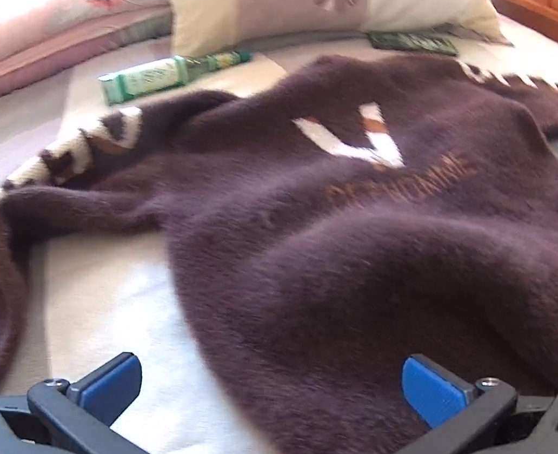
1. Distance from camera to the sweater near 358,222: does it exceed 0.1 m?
Yes
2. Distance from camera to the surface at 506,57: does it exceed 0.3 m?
Yes
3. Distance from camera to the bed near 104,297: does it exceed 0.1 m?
Yes
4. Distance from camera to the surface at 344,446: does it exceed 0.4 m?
No
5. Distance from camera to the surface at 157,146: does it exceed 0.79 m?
No
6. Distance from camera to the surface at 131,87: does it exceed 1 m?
No
